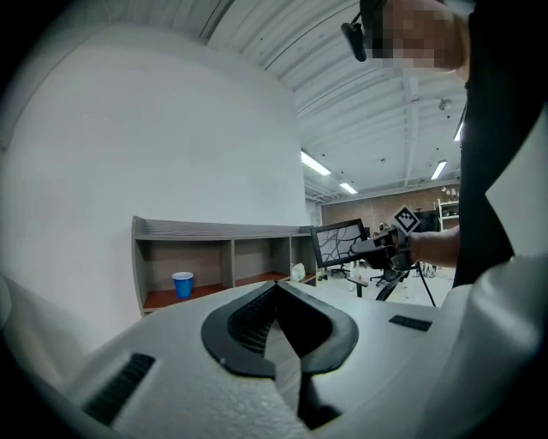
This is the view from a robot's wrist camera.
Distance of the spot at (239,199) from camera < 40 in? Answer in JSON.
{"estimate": true}
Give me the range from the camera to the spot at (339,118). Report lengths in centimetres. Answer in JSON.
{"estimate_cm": 158.7}
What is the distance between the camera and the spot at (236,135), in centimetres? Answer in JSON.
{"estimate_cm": 63.7}
